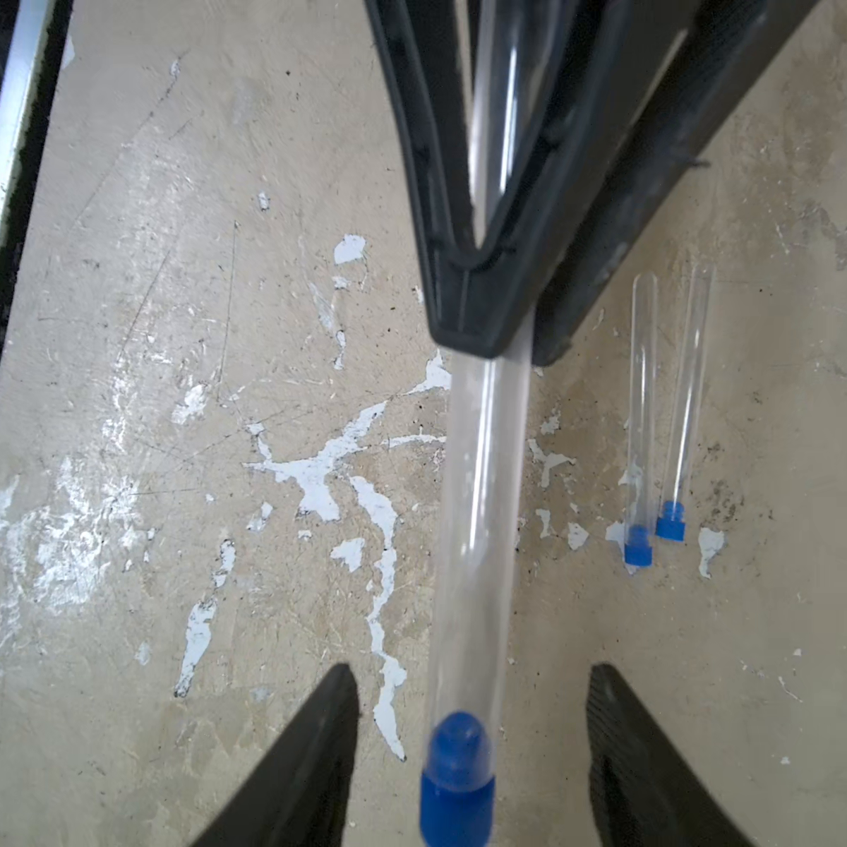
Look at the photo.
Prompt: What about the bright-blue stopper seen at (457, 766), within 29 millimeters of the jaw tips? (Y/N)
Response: Y.

